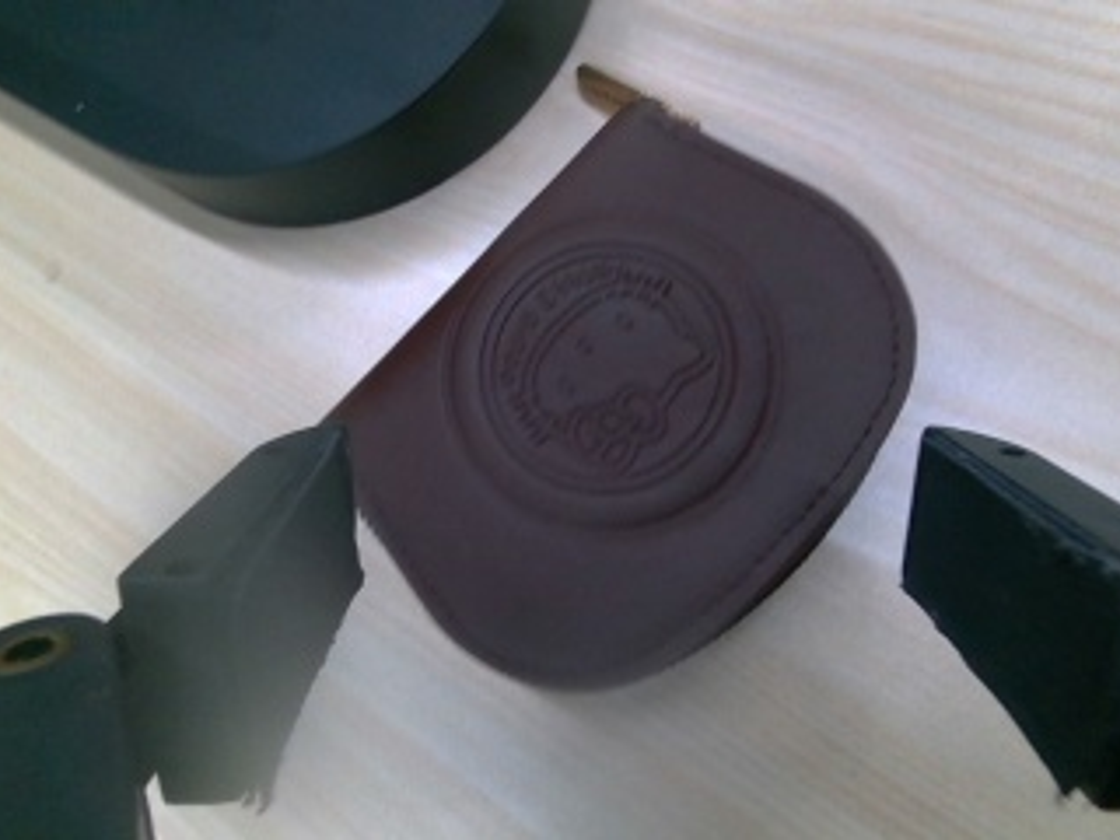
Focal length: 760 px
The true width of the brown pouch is 11 cm.
